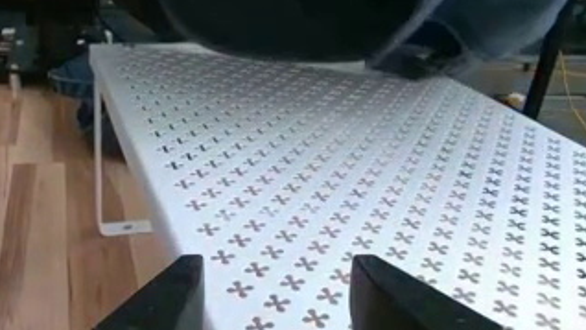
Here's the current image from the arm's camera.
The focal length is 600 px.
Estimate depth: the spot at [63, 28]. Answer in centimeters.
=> 68.6 cm
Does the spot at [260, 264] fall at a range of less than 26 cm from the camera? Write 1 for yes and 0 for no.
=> 1
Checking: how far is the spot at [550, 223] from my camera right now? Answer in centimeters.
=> 21.3 cm
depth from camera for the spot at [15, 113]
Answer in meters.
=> 0.607 m
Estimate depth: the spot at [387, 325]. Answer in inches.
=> 3.5 in
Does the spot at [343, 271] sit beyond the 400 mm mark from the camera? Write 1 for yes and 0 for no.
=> 0
